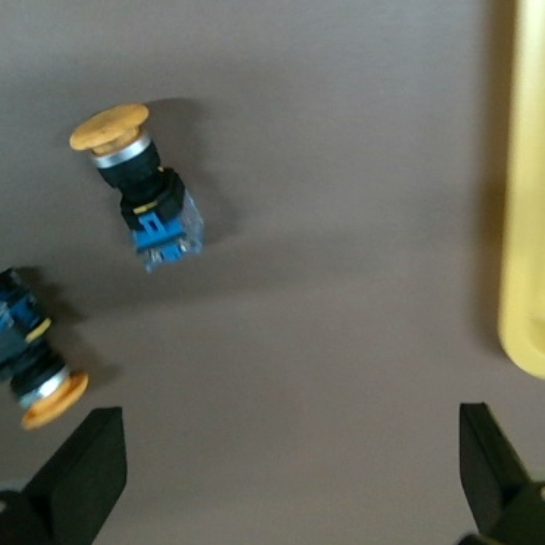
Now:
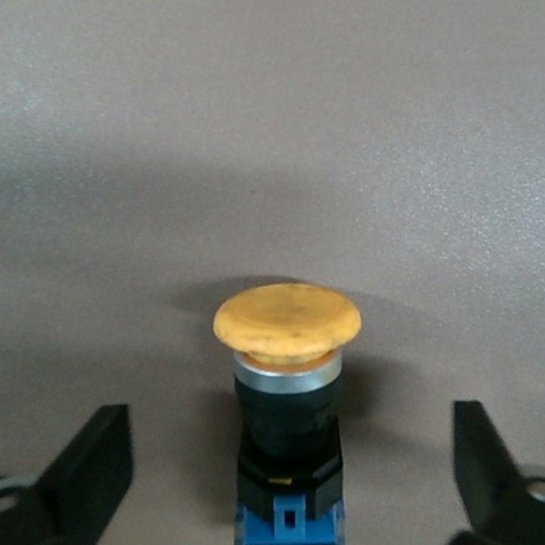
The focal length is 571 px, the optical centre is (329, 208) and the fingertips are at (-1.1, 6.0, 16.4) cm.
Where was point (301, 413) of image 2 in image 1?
[135, 170]
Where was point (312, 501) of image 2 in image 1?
[159, 213]
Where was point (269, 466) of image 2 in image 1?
[132, 204]
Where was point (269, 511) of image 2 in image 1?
[141, 226]
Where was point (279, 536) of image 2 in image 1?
[152, 236]
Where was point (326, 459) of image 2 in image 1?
[161, 191]
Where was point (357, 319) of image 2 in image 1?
[141, 112]
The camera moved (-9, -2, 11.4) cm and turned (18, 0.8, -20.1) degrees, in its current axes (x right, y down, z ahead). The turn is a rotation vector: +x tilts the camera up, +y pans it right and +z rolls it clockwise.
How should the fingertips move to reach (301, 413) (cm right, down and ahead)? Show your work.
Same point in image 1: (135, 170)
Lens distortion: small
With the camera's turn undone = (135, 170) rotated by (-18, -0.8, 20.1) degrees = (118, 281)
Shift in x = 118 − 301 = -183 px
Pixels from centre = 118 − 329 = -211 px
Depth = (focal length × move right − pixels from centre × move ahead) / shift = (571 × (-9) − (-211) × 11.4) / (-183) = (-5139 − (-2405.4)) / (-183) = -2733.6 / (-183) = 14.9 cm
Right of the camera = (x − centre x) × depth / focal length = (301 − 329) × 14.9 / 571 = -0.7 cm
Down from the camera = (y − centre y) × depth / focal length = (413 − 208) × 14.9 / 571 = 5.3 cm
Offset = (right, down, depth) − fingertips = (-0.7, 5.3, 14.9) − (-1.1, 6.0, 16.4) = (0.4, -0.7, -1.5) cm
Would closing now pinch that exact spot? yes
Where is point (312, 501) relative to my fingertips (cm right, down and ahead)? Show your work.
Same point in image 1: (159, 213)
Lens distortion: small
With the camera's turn undone = (159, 213) rotated by (-18, -0.8, 20.1) degrees = (121, 331)
Shift in x = 121 − 312 = -191 px
Pixels from centre = 121 − 329 = -208 px
Depth = (focal length × move right − pixels from centre × move ahead) / shift = (571 × (-9) − (-208) × 11.4) / (-191) = (-5139 − (-2371.2)) / (-191) = -2767.8 / (-191) = 14.5 cm
Right of the camera = (x − centre x) × depth / focal length = (312 − 329) × 14.5 / 571 = -0.4 cm
Down from the camera = (y − centre y) × depth / focal length = (501 − 208) × 14.5 / 571 = 7.4 cm
Offset = (right, down, depth) − fingertips = (-0.4, 7.4, 14.5) − (-1.1, 6.0, 16.4) = (0.7, 1.4, -1.9) cm
Would closing now pinch that exact spot? maybe
